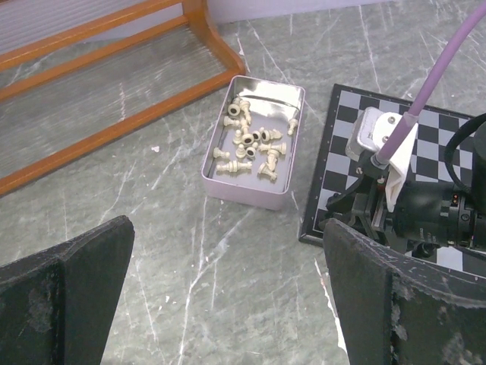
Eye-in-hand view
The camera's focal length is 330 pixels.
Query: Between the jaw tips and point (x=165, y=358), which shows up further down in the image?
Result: point (x=165, y=358)
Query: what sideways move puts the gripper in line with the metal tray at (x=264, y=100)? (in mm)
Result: right by 42 millimetres
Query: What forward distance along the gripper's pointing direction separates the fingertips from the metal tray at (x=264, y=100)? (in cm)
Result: 36.8 centimetres
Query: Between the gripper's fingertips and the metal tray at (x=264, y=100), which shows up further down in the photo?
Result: the gripper's fingertips
